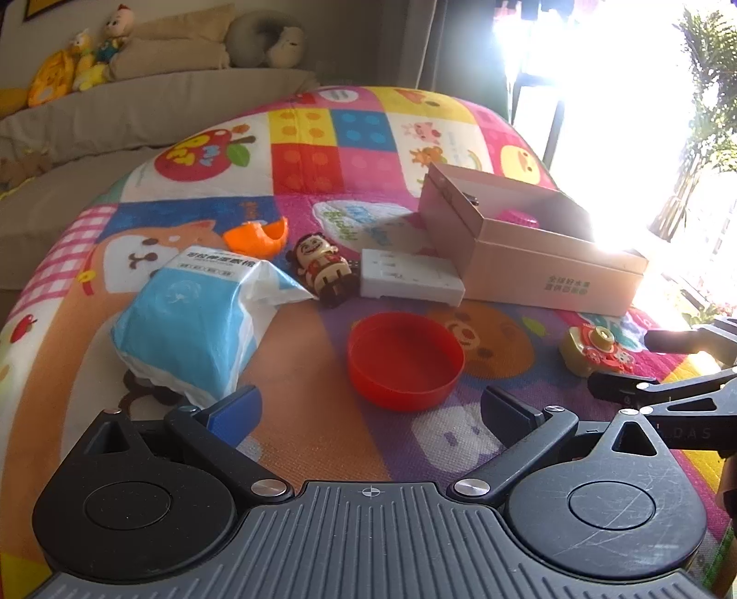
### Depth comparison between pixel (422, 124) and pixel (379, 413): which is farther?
Pixel (422, 124).

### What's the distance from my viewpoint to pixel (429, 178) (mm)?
371 millimeters.

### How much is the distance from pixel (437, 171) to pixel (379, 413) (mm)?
274 millimeters.

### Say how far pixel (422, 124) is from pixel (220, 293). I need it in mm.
523 millimeters.

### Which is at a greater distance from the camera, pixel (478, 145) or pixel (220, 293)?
Pixel (478, 145).

